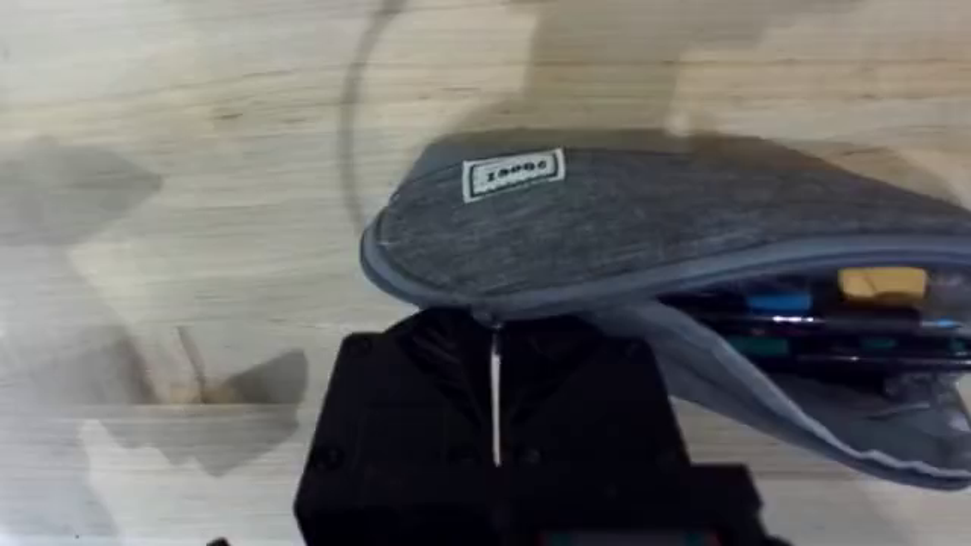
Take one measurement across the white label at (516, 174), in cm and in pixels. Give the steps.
Physical size ≈ 3.9 cm
Opposite edges: (464, 182), (564, 167)
Size in pixels = √((564 − 464)² + (182 − 167)²) = 101 px
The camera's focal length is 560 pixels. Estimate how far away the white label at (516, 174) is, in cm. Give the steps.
Depth = focal length × physical size / size in pixels = 560 × 3.9 / 101 = 21.6 cm
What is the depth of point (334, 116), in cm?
24.0
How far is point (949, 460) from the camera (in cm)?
20.9
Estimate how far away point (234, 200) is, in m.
0.257
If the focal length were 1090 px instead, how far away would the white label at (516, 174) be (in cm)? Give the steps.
Depth = focal length × physical size / size in pixels = 1090 × 3.9 / 101 = 42.1 cm
